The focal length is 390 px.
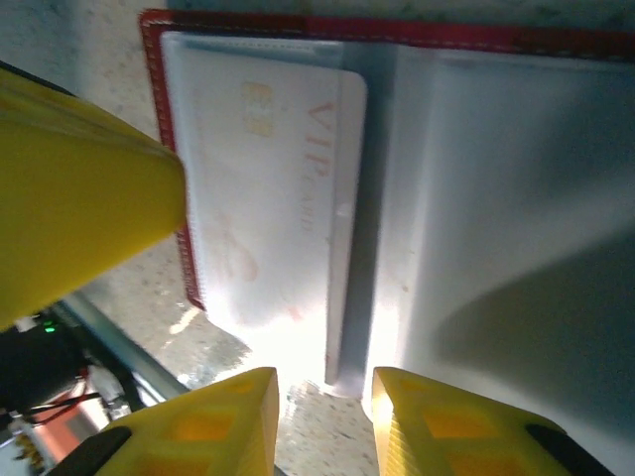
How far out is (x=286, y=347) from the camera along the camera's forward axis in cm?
12.0

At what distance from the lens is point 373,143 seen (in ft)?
0.252

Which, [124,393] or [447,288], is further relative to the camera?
[124,393]

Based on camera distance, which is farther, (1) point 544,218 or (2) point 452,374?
(2) point 452,374

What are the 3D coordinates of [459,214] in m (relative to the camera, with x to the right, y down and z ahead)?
(0.026, -0.005, 0.071)

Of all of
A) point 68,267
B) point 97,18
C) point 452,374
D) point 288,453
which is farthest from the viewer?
point 288,453

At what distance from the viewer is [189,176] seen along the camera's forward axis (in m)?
0.116

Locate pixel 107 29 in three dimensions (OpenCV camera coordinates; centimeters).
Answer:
(-7.2, -7.2, 13.0)

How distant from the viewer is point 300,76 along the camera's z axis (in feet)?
0.248

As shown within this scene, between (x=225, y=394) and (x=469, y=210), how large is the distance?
2.27 inches

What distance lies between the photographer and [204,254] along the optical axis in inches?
5.00

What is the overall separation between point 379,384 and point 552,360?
1.34 inches

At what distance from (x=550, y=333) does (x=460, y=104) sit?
4.6cm

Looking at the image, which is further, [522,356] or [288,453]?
[288,453]

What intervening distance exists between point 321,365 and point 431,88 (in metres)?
0.080

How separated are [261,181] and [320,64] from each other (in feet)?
0.099

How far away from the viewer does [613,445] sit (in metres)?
0.074

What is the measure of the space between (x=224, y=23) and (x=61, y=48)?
0.104m

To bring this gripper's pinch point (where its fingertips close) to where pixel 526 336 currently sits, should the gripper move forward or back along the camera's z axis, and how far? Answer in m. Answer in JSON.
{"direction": "back", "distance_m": 0.017}

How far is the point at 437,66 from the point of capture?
0.069 m

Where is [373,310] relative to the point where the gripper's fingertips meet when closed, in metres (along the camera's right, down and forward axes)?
(0.012, -0.017, 0.004)

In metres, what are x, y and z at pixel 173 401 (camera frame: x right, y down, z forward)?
(-0.027, 0.030, 0.072)

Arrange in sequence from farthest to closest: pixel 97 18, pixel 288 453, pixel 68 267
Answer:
1. pixel 288 453
2. pixel 97 18
3. pixel 68 267

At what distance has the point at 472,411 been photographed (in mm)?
69

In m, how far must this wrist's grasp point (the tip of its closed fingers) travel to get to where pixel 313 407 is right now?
0.062

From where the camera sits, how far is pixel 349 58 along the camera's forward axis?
0.072 meters

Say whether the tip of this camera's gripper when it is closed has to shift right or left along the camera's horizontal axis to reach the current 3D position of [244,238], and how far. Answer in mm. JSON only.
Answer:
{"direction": "left", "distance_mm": 22}
